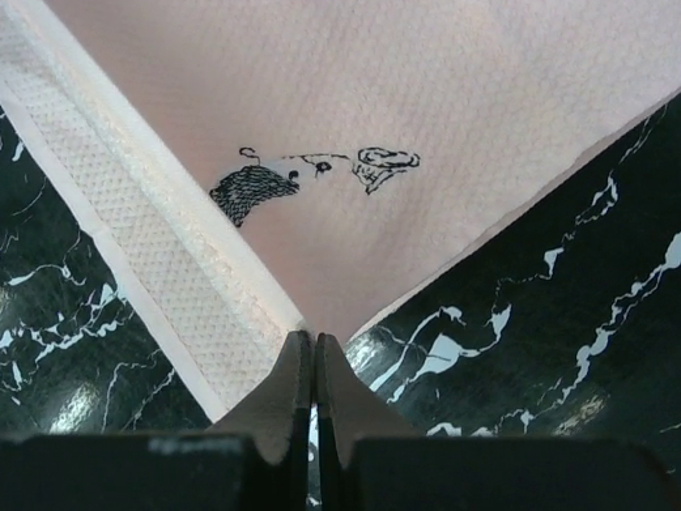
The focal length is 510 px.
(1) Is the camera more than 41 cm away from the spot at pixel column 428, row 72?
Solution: No.
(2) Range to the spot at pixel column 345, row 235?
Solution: 19.1 cm.
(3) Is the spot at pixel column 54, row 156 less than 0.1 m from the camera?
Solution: No.
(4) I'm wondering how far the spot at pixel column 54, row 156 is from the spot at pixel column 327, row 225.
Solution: 15.9 cm.
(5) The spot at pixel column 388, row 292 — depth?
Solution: 19.2 cm.
